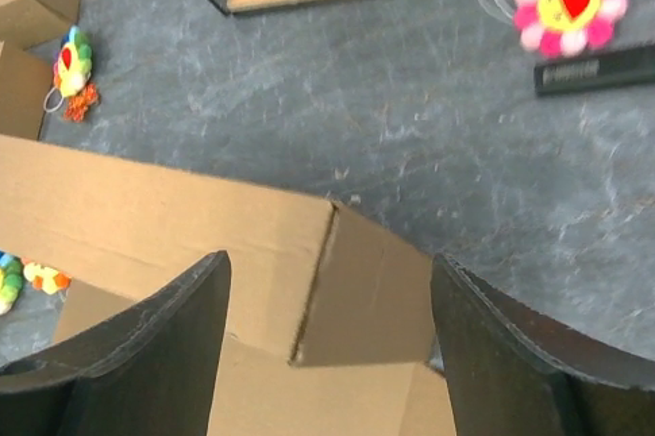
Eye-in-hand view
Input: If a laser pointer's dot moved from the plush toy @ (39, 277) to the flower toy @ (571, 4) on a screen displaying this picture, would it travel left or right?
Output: right
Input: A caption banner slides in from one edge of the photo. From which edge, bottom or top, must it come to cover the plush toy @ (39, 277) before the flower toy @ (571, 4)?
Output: bottom
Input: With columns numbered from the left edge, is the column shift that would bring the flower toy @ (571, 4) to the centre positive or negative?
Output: negative
